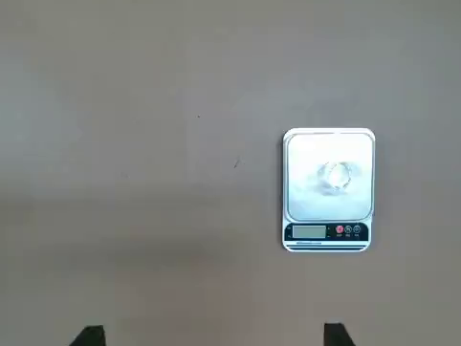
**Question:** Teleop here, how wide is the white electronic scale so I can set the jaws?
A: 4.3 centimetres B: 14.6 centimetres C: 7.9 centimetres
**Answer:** B

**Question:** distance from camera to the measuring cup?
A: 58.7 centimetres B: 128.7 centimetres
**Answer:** A

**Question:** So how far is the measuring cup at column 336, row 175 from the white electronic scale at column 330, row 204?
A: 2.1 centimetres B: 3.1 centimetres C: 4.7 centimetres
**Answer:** C

